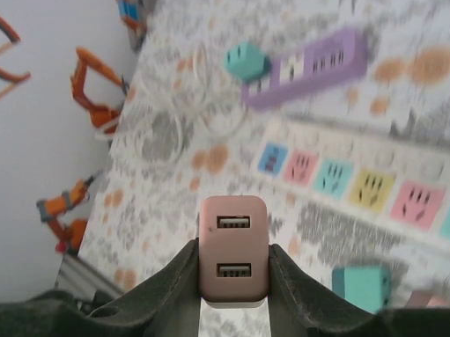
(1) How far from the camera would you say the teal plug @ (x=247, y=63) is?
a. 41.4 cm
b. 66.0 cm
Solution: a
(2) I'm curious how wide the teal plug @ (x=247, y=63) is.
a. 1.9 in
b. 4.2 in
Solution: a
